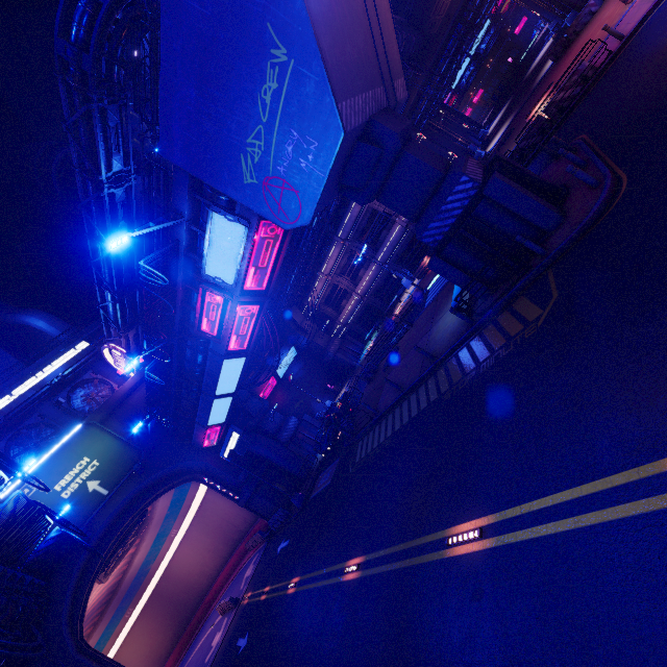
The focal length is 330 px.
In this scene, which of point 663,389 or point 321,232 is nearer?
point 663,389

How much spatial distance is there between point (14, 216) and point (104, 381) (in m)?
37.5

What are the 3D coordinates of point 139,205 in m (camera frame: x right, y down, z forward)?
(-24.17, -15.87, 41.47)

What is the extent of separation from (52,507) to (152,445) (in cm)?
698

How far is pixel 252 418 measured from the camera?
31344 mm

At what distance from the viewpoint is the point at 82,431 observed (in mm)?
26938

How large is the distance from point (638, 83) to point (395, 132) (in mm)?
8895

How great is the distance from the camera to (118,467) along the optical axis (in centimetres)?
2636

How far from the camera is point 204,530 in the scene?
4016 centimetres

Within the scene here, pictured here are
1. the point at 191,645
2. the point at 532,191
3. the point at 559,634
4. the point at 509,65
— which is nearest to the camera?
the point at 559,634

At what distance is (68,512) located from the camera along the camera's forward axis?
930 inches

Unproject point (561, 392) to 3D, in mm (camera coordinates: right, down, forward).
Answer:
(4945, 1279, 7242)

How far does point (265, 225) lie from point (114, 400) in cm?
2544

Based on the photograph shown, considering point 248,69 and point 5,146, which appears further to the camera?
point 5,146

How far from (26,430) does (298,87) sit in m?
34.6

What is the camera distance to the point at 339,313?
41688 mm

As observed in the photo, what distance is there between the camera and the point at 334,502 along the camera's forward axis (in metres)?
18.4

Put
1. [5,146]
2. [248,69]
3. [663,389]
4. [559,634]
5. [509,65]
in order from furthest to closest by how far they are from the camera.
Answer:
1. [509,65]
2. [5,146]
3. [248,69]
4. [663,389]
5. [559,634]

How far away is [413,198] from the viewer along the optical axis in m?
13.1

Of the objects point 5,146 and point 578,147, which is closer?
point 578,147

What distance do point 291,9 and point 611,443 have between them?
11754 millimetres

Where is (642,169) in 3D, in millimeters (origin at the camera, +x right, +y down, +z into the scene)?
(8259, -4387, 8914)

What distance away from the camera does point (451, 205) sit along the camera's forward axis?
12555 mm
